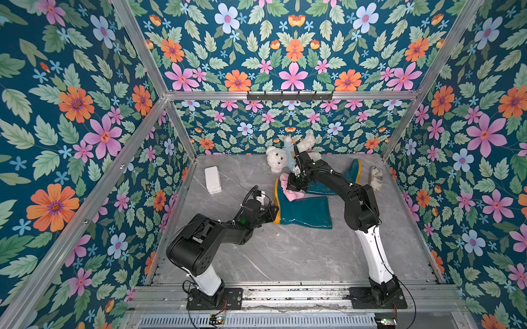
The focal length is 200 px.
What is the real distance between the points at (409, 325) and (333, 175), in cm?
56.9
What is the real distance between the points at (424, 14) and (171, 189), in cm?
130.5
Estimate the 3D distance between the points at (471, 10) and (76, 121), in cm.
131.2
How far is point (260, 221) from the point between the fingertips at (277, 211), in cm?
14.8
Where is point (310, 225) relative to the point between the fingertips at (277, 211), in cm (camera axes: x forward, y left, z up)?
-2.0, -15.2, -5.9
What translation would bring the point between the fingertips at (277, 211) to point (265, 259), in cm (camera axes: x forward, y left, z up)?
-9.2, 4.9, -18.7
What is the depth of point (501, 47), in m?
0.616
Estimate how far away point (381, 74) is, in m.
0.892
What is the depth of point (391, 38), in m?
0.779
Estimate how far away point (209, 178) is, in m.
1.057
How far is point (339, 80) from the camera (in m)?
0.910
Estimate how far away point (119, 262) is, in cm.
72.0
